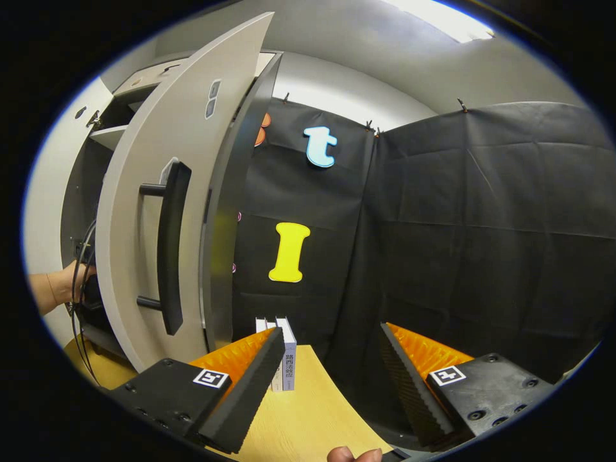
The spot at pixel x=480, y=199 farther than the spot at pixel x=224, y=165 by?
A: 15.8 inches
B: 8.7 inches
B: 8.7 inches
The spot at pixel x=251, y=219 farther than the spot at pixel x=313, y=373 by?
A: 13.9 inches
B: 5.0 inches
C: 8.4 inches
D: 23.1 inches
A: 13.9 inches
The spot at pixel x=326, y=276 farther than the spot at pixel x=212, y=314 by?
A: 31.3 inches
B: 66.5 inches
A: 31.3 inches
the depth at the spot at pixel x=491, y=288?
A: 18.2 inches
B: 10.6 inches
A: 18.2 inches
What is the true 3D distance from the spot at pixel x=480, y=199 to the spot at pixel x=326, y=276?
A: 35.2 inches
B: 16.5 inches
A: 35.2 inches
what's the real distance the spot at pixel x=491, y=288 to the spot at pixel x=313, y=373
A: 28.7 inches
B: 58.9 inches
A: 28.7 inches
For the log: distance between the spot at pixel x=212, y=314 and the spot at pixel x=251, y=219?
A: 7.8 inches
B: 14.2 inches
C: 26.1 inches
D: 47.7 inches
C: 26.1 inches
